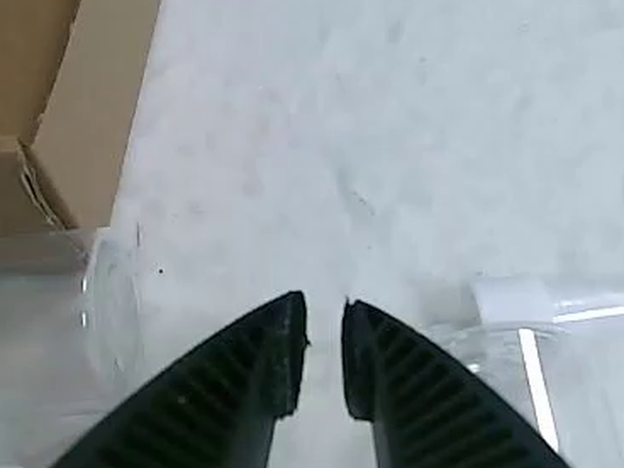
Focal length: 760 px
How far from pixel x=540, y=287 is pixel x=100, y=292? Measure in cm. 12.1
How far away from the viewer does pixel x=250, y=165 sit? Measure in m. 0.236
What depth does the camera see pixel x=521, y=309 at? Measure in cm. 20.3
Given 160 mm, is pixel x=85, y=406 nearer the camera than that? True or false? False
